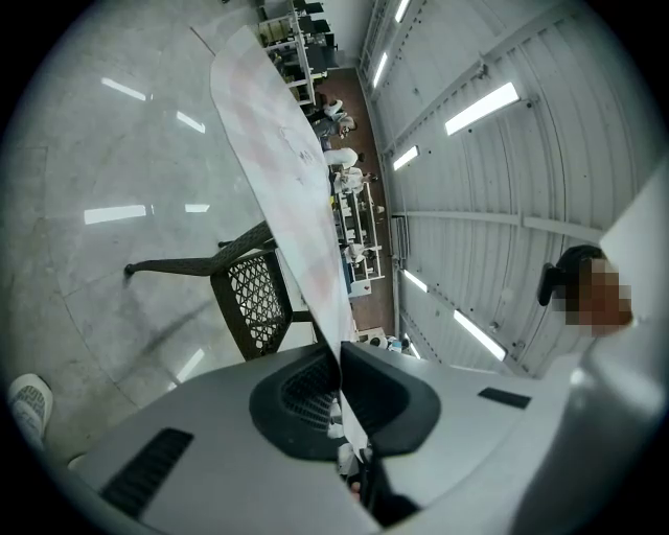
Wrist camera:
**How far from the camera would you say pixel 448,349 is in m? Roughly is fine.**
It's 2.7 m away.

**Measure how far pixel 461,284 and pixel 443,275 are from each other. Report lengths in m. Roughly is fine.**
Around 0.5 m.

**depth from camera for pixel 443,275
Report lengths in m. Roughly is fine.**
Around 2.8 m.

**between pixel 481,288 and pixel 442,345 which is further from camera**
That's pixel 442,345.

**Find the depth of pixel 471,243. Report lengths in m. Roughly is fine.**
It's roughly 2.1 m from the lens.

